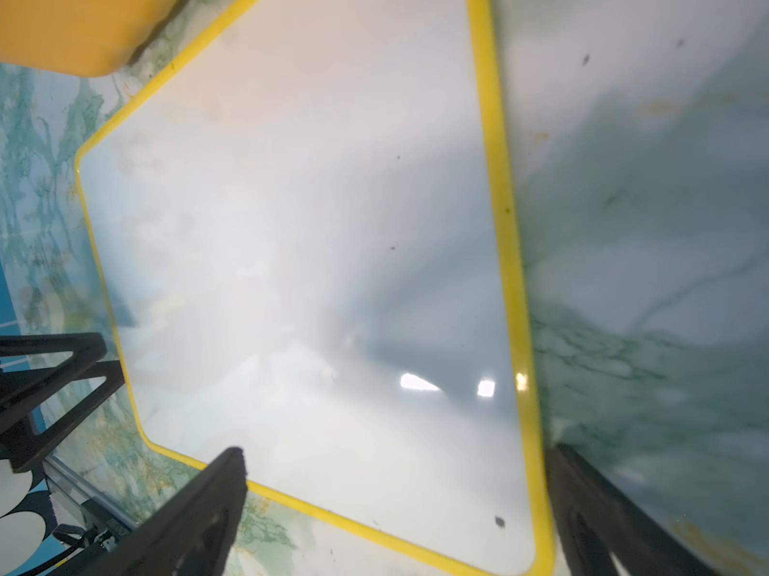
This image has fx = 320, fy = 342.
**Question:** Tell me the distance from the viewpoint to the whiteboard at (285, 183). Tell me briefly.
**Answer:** The depth is 0.13 meters.

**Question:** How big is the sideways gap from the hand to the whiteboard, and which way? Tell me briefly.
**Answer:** 0.04 meters left, roughly.

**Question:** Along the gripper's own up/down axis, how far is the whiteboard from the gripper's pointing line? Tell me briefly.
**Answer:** It's 0.06 meters up.

